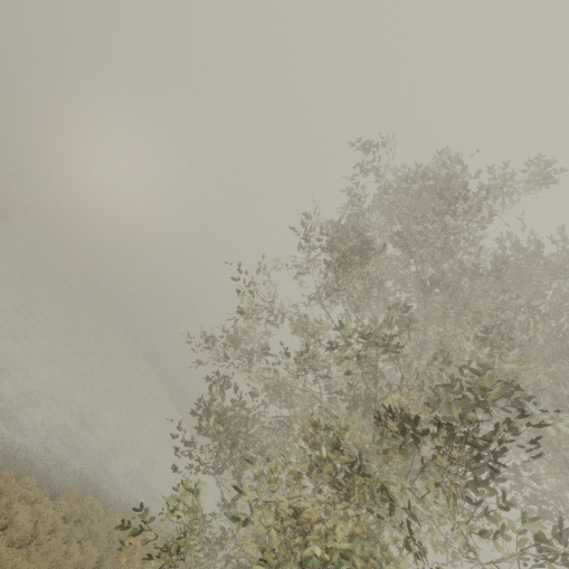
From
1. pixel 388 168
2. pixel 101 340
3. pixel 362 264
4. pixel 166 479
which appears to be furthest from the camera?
pixel 101 340

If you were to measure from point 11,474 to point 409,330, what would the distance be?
41.7 ft

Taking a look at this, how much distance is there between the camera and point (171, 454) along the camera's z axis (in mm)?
27827

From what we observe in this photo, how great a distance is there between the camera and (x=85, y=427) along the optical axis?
758 inches

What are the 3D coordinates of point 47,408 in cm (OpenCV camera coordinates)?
(-1190, 629, 1764)

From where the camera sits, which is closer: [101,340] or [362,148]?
[362,148]

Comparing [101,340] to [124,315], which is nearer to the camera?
[101,340]

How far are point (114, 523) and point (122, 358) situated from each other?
3184 cm

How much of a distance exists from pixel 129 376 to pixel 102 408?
1438 cm

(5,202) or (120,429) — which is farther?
(5,202)

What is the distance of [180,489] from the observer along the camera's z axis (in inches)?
264

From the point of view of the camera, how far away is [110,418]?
23450 mm

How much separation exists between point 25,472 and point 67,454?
340 centimetres

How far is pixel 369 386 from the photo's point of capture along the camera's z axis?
811 centimetres

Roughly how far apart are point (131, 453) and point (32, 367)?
7.67 meters

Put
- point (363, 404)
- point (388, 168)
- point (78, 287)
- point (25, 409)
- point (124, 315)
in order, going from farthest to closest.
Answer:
point (124, 315) → point (78, 287) → point (25, 409) → point (388, 168) → point (363, 404)

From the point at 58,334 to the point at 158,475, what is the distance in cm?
1588

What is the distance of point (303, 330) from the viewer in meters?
8.88

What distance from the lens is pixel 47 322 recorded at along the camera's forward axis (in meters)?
30.5

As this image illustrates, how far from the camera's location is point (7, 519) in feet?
31.9

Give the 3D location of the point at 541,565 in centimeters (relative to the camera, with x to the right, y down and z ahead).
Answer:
(309, 338, 410)
